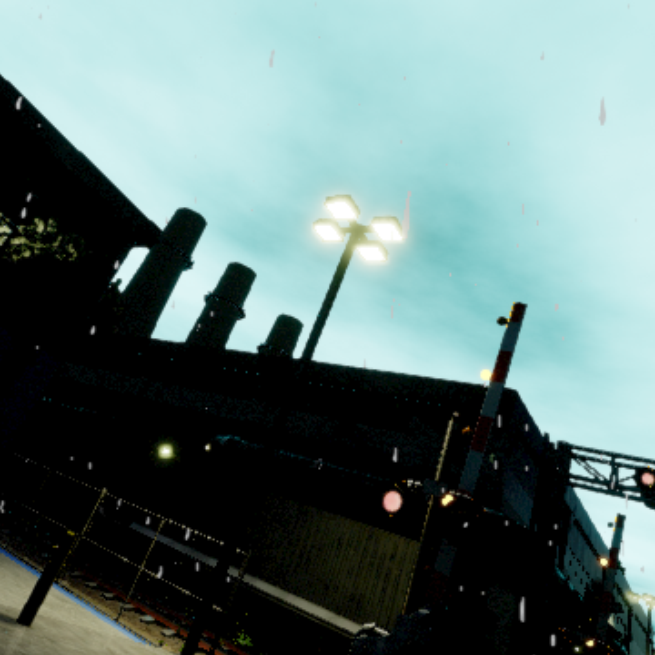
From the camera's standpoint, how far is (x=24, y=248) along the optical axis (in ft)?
58.5

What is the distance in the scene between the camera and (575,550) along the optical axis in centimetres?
3296

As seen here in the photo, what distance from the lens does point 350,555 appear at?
710 inches

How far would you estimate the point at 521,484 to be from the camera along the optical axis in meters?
24.9

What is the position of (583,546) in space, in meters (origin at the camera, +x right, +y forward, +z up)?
(13.58, 34.34, -11.26)

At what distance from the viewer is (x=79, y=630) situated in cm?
982

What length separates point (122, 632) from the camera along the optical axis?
12.2 meters

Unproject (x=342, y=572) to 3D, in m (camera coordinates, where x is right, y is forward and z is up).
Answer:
(0.37, 17.87, -6.70)

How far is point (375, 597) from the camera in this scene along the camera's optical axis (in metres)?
17.1

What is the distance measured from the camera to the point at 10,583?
11573 mm

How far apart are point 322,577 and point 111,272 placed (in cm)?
1183

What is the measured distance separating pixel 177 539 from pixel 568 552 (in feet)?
63.8

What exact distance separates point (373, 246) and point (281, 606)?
10738 mm

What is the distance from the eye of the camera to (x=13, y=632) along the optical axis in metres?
7.84

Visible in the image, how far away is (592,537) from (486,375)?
1121 inches

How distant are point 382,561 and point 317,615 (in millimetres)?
2295

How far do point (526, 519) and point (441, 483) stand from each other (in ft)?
57.4

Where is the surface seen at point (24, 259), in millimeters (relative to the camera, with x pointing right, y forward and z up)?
(-9664, 17887, 2274)
